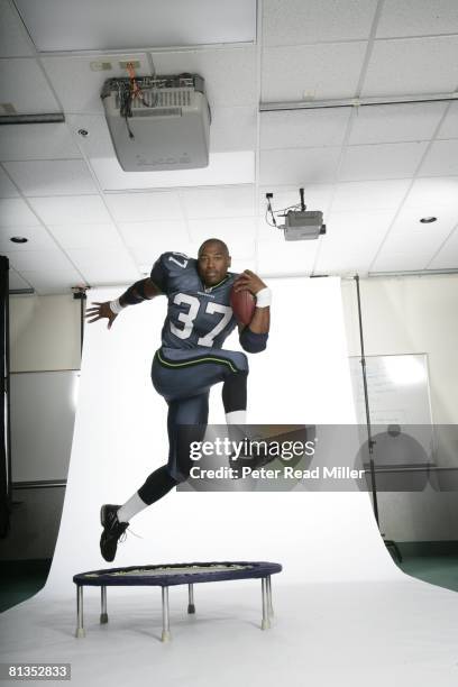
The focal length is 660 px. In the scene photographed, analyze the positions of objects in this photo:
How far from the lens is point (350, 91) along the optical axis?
12.6ft

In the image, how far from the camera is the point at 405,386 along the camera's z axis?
6.71 m

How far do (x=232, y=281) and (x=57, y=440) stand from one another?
3.32 m

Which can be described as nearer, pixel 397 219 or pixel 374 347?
pixel 397 219

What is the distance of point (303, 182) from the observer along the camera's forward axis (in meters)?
4.85

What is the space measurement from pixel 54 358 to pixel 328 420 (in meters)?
2.90

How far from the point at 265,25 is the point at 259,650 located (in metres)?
2.96

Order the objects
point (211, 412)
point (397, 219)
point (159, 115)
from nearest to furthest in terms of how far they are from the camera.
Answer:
1. point (159, 115)
2. point (211, 412)
3. point (397, 219)

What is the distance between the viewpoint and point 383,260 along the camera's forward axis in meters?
6.45

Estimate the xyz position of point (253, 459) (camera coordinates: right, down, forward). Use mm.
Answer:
(166, 800, 4551)

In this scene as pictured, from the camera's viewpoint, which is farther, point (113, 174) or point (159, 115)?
point (113, 174)

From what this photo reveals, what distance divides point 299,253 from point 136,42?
118 inches

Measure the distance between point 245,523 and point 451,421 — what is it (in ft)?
8.24

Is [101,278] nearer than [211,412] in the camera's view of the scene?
No

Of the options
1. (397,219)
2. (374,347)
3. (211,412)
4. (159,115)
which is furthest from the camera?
(374,347)

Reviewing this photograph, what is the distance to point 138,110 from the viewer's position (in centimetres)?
361

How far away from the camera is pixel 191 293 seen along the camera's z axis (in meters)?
4.24

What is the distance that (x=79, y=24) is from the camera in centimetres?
319

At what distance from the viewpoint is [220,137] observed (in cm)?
425

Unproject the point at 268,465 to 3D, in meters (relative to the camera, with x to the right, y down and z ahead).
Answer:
(0.32, 0.97, 5.24)

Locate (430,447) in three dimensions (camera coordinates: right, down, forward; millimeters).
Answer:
(2003, 1032, 6574)

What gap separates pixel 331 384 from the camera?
19.3 ft

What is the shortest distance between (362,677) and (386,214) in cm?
379
